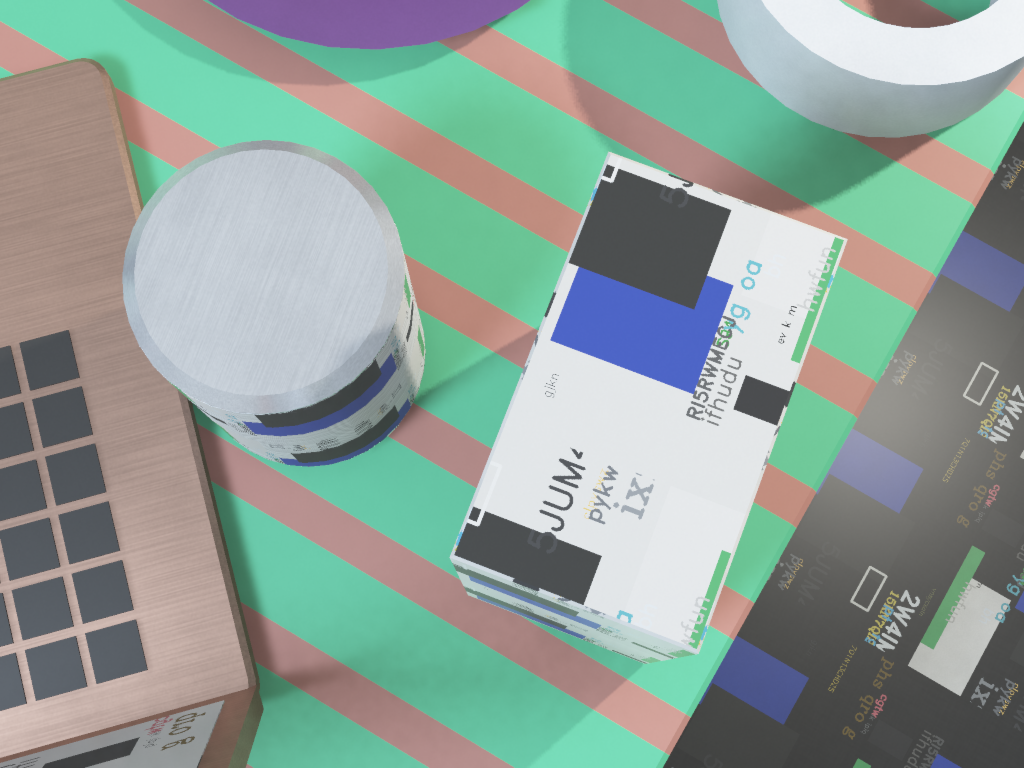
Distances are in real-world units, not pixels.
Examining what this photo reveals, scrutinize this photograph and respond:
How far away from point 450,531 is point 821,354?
0.134 metres

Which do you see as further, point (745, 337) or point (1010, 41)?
point (1010, 41)

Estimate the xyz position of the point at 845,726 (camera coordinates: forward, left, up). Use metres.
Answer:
(1.164, -0.239, -0.245)

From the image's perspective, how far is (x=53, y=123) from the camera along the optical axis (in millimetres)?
533

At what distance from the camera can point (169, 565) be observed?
50.6cm

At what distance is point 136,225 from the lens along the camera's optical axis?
428 mm

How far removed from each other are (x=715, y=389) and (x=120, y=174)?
0.244 metres

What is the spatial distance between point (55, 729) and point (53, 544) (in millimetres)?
56

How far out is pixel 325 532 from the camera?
520 mm

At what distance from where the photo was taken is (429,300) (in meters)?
0.534

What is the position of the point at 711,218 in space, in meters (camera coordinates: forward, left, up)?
(0.381, -0.047, 0.039)

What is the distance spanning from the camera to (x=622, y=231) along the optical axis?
1.249ft

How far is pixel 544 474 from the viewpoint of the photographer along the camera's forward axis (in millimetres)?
370

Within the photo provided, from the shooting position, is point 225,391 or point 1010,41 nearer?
point 225,391

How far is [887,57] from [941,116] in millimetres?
41

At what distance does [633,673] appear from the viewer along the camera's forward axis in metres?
0.512
